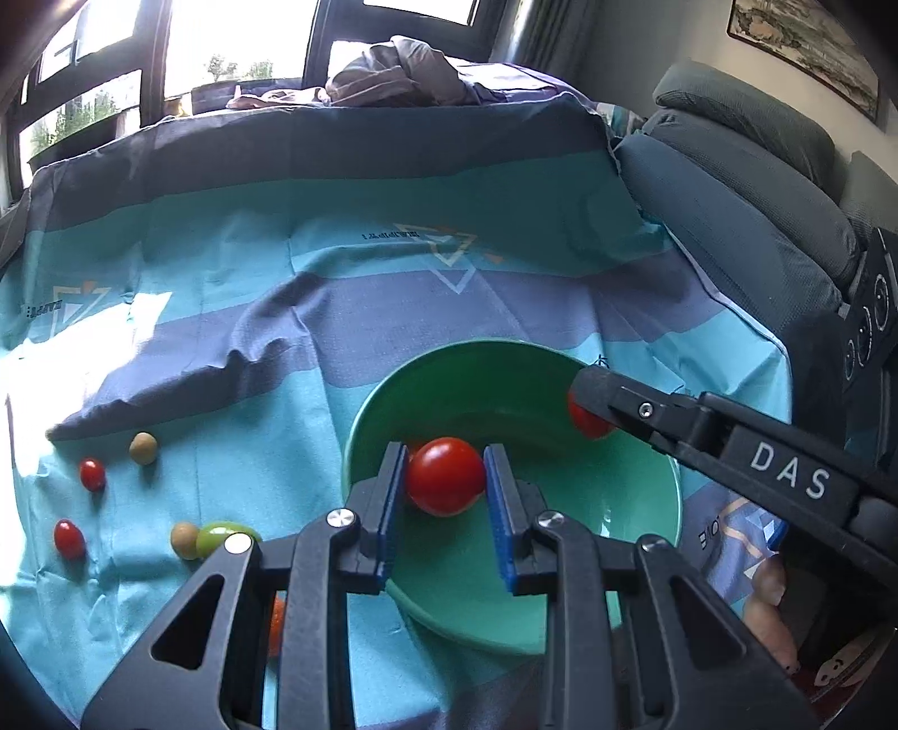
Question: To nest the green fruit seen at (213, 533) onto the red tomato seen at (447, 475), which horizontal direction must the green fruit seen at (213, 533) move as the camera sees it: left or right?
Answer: right

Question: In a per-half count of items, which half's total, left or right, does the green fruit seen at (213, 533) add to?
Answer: left

